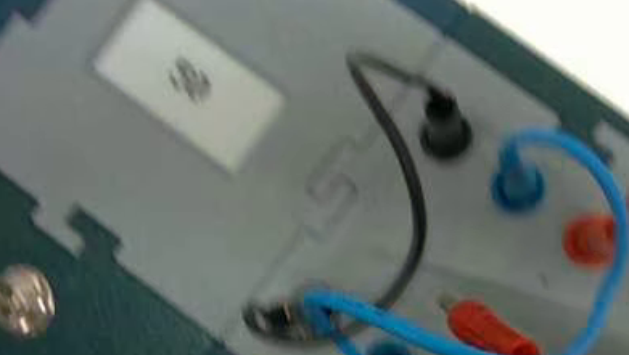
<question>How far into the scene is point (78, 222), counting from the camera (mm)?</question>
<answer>203</answer>
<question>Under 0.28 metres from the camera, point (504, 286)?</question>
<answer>Yes</answer>
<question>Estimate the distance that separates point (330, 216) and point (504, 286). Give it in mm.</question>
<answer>50</answer>
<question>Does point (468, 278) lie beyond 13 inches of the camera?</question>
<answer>No</answer>
